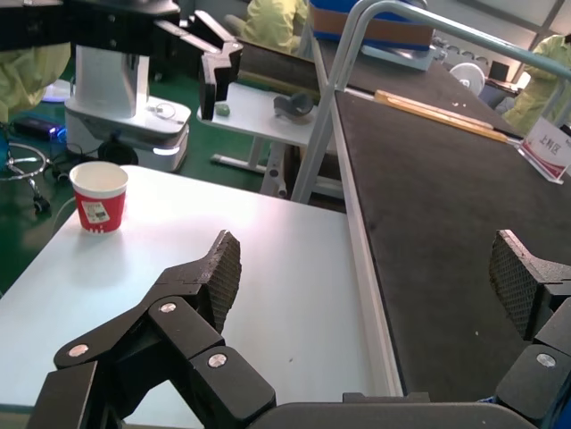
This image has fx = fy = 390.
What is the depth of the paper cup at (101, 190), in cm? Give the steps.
Actual span ≈ 12.1 cm
Edges: (95, 162), (111, 232)
Span in pixels = √((111 − 95)² + (232 − 162)²) = 72 px
Depth = focal length × actual span ÷ span in pixels = 390 × 12.1 ÷ 72 = 65.5 cm
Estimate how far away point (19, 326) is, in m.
0.50
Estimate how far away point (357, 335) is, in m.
0.65
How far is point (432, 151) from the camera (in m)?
0.88
